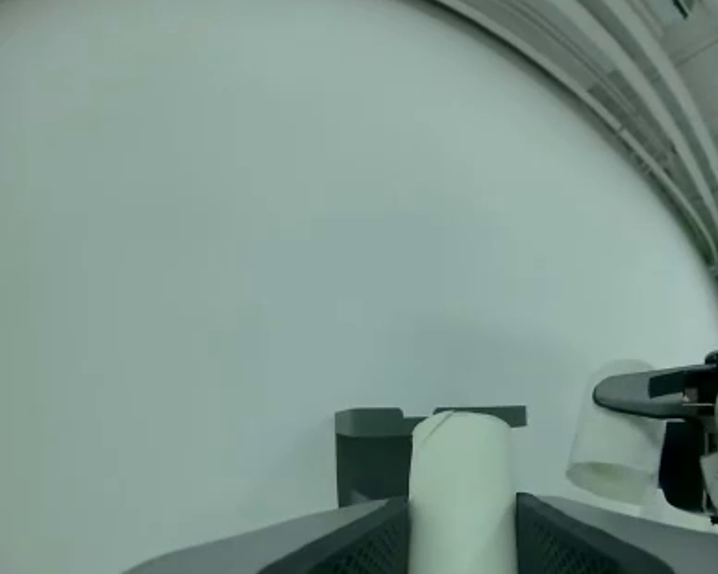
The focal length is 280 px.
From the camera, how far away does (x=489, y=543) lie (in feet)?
0.203

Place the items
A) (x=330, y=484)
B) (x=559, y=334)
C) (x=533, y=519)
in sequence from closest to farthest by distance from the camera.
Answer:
1. (x=533, y=519)
2. (x=330, y=484)
3. (x=559, y=334)

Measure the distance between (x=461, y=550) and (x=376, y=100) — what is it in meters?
0.597

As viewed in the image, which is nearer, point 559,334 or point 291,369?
point 291,369

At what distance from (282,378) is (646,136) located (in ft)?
7.351

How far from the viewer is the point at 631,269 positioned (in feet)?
1.893

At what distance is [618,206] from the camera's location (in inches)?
28.24

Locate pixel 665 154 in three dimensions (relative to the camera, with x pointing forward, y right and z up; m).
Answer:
(1.114, 1.855, 1.057)

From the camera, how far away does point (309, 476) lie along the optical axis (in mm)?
235

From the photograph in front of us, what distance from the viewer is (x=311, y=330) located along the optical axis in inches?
11.64

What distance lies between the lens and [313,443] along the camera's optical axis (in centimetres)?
24.9

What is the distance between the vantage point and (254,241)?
0.323m

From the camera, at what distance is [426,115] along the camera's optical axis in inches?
20.09

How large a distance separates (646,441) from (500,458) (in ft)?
0.624

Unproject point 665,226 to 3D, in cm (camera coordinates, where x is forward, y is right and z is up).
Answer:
(96.0, 158.4, 45.8)

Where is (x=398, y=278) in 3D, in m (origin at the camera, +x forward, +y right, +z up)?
(0.344, 0.047, 0.011)

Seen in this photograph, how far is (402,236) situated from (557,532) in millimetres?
355

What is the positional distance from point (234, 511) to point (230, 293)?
8.11 inches

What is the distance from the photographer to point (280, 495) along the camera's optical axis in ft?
0.730

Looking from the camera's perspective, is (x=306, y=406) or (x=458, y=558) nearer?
(x=458, y=558)

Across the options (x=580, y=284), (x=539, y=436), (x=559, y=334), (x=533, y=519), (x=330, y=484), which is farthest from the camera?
(x=580, y=284)

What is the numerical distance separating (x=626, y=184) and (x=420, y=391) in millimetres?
1354

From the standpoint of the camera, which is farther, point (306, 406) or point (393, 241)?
point (393, 241)
